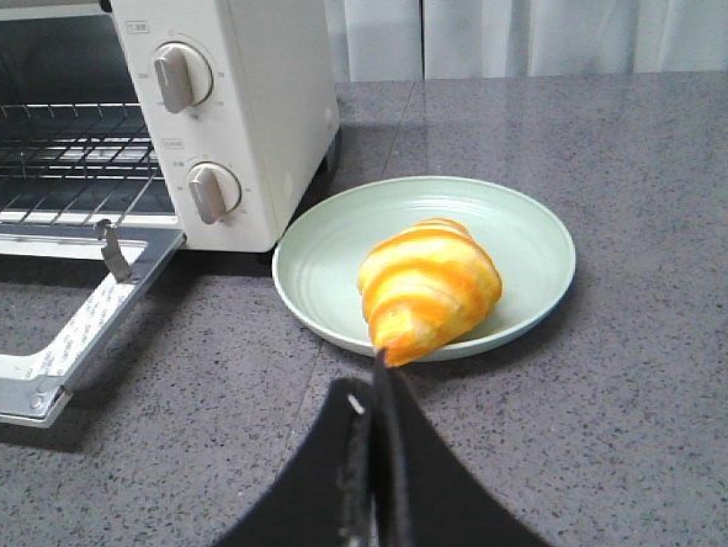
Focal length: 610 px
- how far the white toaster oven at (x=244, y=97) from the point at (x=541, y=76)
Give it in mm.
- 456 millimetres.
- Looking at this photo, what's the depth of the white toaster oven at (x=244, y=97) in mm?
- 352 millimetres.
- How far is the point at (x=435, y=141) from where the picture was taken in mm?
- 589 millimetres.
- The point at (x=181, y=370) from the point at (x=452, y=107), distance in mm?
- 420 millimetres.
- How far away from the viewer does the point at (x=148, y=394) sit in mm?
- 354 millimetres.
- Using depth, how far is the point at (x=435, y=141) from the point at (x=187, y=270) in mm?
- 274 millimetres.
